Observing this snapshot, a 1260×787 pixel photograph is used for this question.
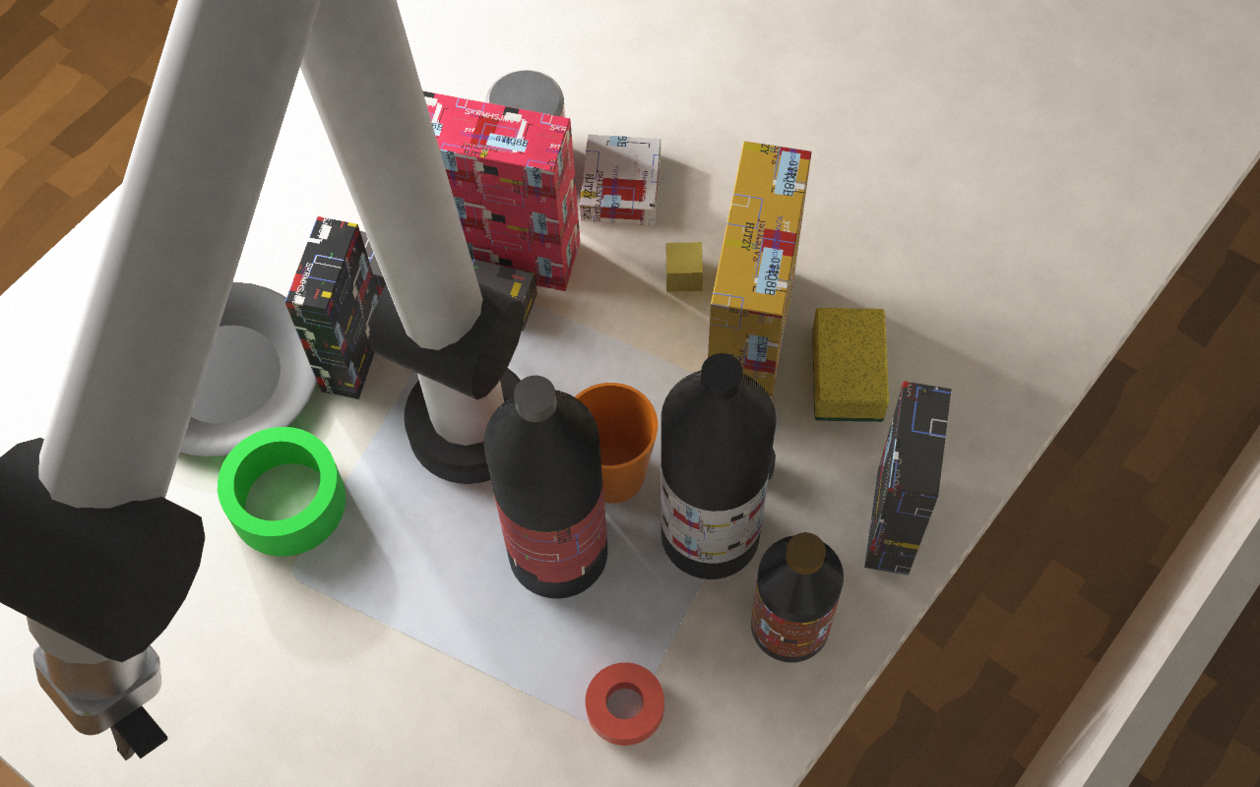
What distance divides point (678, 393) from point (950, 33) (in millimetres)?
666

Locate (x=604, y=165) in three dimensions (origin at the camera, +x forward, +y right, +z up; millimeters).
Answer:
(1627, -24, 222)

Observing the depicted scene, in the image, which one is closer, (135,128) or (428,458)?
(428,458)

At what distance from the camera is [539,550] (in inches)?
53.41

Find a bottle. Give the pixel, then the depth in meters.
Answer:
(795,597), 1.312 meters

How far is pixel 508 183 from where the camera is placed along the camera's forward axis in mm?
1450

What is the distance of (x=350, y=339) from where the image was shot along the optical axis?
1.49 metres

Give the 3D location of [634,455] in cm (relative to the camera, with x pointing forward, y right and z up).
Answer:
(151.4, 0.4, -5.7)

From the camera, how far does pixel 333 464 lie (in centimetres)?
146.6

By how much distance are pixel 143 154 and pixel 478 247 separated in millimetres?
722

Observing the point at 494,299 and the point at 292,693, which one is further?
the point at 292,693

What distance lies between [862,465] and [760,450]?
0.28 m

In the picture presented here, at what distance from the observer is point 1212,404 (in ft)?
8.19

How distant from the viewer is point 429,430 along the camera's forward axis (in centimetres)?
149.4

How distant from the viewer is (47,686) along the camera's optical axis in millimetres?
990

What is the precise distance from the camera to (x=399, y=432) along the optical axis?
1.53 meters

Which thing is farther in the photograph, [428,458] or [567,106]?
[567,106]

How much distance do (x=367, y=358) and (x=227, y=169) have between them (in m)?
0.71
